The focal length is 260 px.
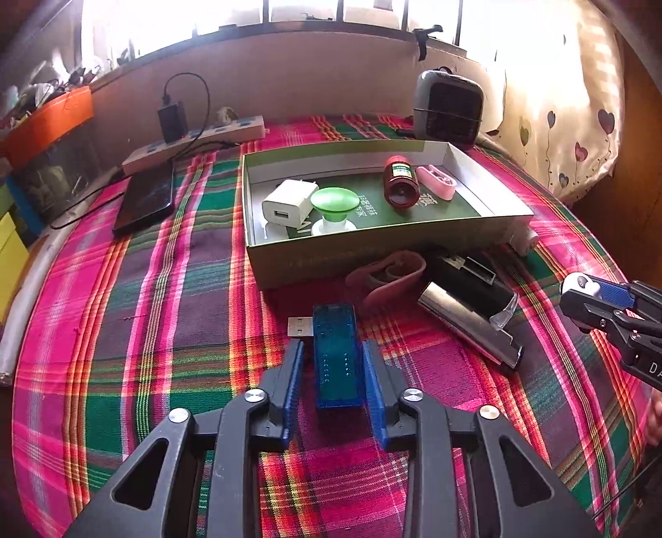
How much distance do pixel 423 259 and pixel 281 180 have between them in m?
0.17

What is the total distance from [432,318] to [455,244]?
65mm

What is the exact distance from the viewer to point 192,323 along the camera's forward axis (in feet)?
0.45

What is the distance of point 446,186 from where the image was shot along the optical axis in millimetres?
220

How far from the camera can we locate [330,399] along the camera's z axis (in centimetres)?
10.4

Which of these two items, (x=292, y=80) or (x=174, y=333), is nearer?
(x=174, y=333)

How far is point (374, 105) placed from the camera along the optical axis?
444mm

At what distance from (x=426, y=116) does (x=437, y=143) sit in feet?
0.35

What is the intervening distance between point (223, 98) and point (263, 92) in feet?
0.26

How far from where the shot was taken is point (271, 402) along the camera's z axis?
7.5cm

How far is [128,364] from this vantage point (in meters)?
0.12

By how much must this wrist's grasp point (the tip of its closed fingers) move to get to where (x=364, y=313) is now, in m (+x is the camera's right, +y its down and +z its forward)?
(0.020, -0.016, 0.017)

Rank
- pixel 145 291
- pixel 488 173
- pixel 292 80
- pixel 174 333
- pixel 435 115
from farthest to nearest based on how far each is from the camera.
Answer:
pixel 292 80
pixel 435 115
pixel 488 173
pixel 145 291
pixel 174 333

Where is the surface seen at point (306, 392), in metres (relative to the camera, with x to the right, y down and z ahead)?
(-0.012, 0.055, 0.117)

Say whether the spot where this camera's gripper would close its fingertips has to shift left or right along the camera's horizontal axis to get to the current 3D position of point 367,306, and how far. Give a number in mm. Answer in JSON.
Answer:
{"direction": "right", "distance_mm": 21}

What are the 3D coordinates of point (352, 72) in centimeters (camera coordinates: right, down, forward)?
(4.4, -41.8, 38.2)

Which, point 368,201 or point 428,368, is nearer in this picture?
point 428,368

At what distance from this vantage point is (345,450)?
98mm

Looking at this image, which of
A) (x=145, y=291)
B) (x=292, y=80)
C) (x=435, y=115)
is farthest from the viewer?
(x=292, y=80)

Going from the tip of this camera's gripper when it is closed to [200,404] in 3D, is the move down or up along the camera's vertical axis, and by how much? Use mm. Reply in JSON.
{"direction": "down", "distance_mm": 28}

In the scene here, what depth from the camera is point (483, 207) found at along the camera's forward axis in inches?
9.11

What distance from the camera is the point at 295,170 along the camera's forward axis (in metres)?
0.24

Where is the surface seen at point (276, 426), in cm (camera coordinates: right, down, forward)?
(-1.7, 4.5, 6.8)

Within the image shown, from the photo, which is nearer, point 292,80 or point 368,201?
point 368,201

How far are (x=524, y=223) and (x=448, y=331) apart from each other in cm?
13.7

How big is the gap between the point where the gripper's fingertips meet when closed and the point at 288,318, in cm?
3.1

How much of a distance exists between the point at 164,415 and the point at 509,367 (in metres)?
0.19
